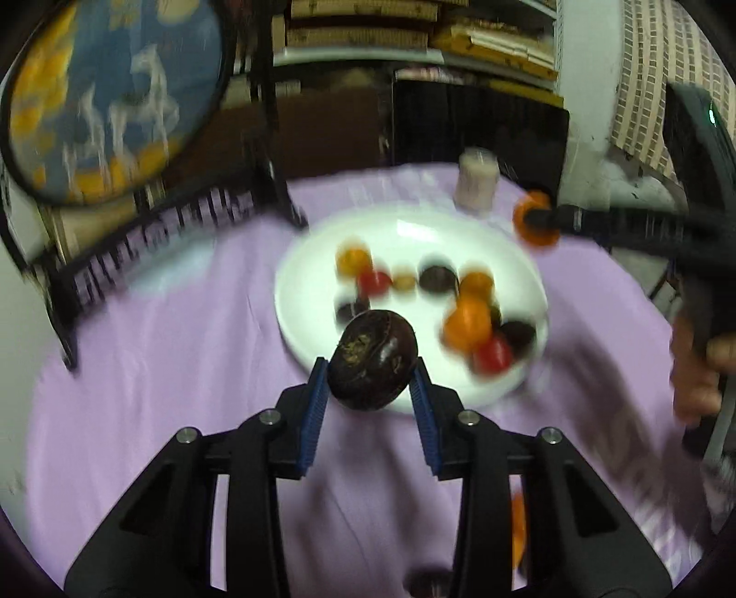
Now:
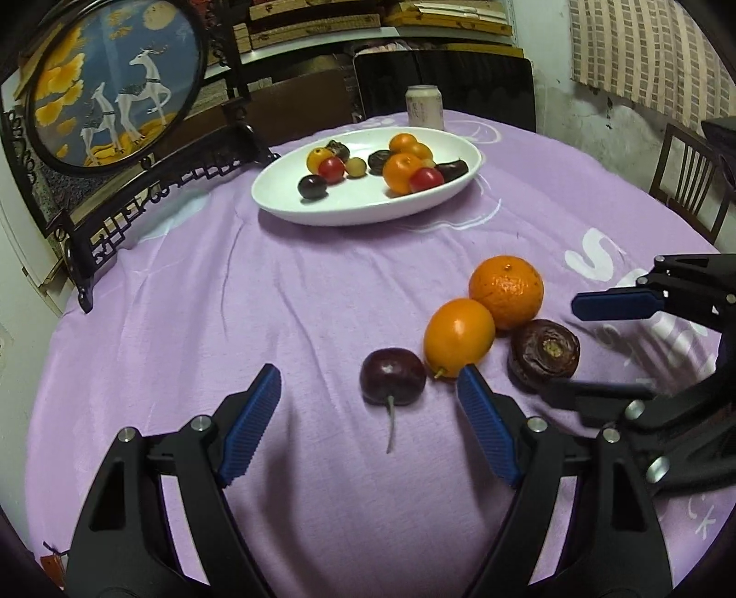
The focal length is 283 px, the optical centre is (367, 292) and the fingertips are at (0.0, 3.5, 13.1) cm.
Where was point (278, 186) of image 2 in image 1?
[309, 291]
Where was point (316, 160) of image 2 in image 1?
[359, 264]
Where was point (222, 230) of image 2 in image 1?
[234, 332]
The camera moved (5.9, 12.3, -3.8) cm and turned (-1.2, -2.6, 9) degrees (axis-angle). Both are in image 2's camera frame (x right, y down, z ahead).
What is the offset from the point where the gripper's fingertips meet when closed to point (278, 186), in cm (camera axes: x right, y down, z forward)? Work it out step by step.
Same point in image 1: (309, 291)
Lens distortion: too large to triangulate
Depth ≈ 30.9 cm
Right of the camera ≈ -10.6 cm
Down from the camera ≈ -12.5 cm
From the fingertips = (right, down, depth) - fingertips = (-10.6, -12.5, 30.9) - (0.0, 3.5, 13.1) = (-10.6, -16.0, 17.8) cm
Between the fingers? no
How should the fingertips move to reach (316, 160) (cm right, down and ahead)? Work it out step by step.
Same point in image 1: (359, 264)
Lens distortion: too large to triangulate
Depth ≈ 30.7 cm
Right of the camera ≈ -6.1 cm
Down from the camera ≈ -15.7 cm
From the fingertips = (right, down, depth) - fingertips = (-6.1, -15.7, 30.7) - (0.0, 3.5, 13.1) = (-6.1, -19.2, 17.6) cm
Between the fingers? no
